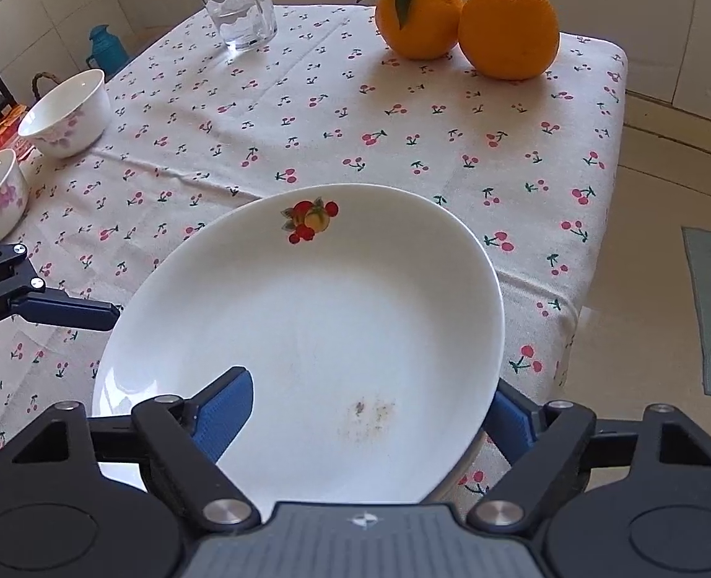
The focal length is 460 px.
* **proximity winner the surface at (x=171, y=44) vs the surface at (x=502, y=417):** surface at (x=502, y=417)
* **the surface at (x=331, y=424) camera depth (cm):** 17.1
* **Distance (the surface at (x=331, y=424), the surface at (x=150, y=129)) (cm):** 34.6
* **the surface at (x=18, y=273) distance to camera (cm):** 19.5
